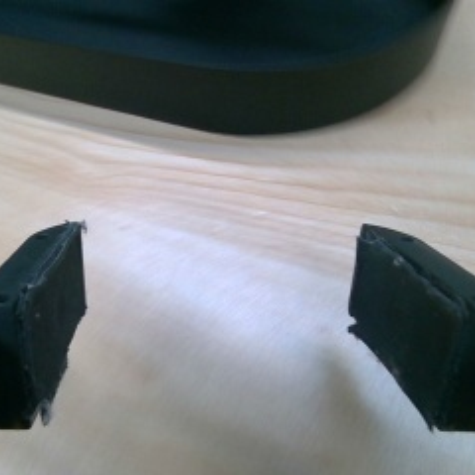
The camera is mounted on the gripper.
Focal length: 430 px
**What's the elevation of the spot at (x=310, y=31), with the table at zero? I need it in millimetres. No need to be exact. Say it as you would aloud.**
zero millimetres

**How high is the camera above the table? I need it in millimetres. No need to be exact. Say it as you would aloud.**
one hundred fourteen millimetres

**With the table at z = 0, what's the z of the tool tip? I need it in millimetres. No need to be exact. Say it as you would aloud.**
nineteen millimetres

